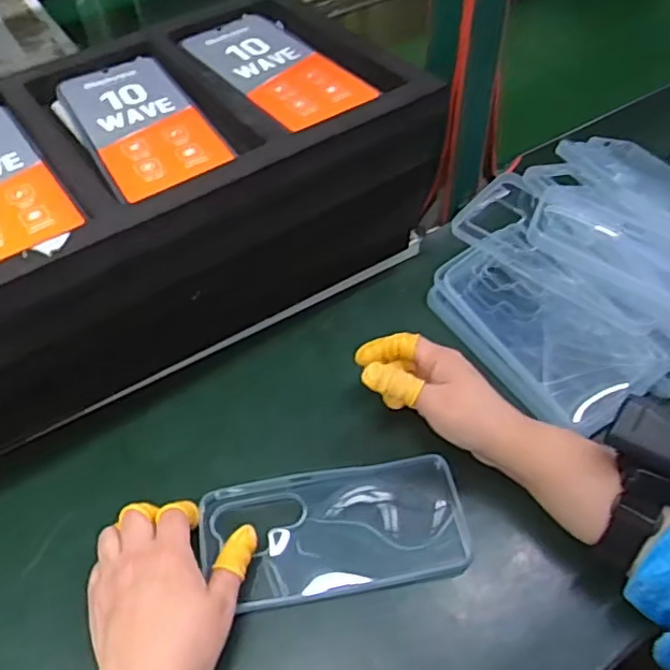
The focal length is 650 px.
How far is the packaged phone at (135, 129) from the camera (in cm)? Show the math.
Opposite edges: (56, 89), (235, 157)
Real size parallel to the image plane ~ 13.1 cm
Apparent size = sqrt((235 - 56)**2 + (157 - 89)**2) = 191 px
Depth = focal length * real size / apparent size = 650 * 13.1 / 191 = 44.6 cm
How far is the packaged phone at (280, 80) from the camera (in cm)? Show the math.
Opposite edges: (181, 43), (379, 93)
Real size parallel to the image plane ~ 15.5 cm
Apparent size = sqrt((379 - 181)**2 + (93 - 43)**2) = 204 px
Depth = focal length * real size / apparent size = 650 * 15.5 / 204 = 49.4 cm
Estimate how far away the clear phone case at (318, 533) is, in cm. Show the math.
Opposite edges: (198, 556), (461, 509)
Real size parallel to the image plane ~ 17.8 cm
Apparent size = sqrt((461 - 198)**2 + (556 - 509)**2) = 267 px
Depth = focal length * real size / apparent size = 650 * 17.8 / 267 = 43.3 cm
